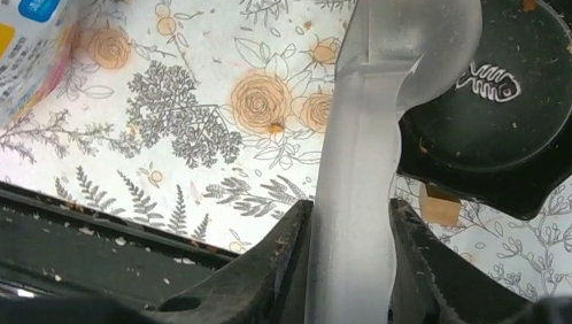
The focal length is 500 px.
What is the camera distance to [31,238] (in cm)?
39.1

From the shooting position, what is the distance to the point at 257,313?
0.069 m

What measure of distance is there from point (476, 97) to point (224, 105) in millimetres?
161

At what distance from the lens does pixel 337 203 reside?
129mm

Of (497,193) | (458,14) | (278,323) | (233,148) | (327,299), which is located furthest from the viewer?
(233,148)

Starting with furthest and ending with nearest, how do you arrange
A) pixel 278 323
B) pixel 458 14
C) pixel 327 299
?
pixel 458 14 → pixel 327 299 → pixel 278 323

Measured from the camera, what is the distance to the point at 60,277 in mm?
394

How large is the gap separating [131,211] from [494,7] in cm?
27.7

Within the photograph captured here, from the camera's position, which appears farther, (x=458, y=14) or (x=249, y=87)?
(x=249, y=87)

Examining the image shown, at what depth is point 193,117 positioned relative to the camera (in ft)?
1.124

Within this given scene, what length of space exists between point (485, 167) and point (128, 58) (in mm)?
240

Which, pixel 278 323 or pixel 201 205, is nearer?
pixel 278 323

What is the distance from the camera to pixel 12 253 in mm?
397

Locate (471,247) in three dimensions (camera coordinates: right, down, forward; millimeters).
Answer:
(126, 58, 325)

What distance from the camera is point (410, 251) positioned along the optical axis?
0.323ft

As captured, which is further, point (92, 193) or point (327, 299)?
point (92, 193)

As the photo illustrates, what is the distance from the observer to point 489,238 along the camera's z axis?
1.054 feet

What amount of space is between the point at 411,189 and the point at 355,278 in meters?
0.212

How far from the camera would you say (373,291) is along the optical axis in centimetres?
12.3

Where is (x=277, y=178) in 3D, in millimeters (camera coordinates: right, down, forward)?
(-5, 11, 341)

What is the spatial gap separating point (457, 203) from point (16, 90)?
23.6cm

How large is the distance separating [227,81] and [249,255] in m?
0.242

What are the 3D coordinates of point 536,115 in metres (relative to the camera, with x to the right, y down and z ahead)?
(0.145, -0.027, 0.271)
